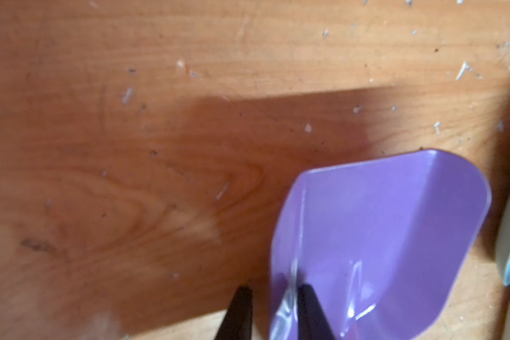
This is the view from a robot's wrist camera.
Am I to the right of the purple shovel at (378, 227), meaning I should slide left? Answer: No
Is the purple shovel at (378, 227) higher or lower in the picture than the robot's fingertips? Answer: Higher
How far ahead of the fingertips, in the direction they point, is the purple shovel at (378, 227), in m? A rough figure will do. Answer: 0.02 m
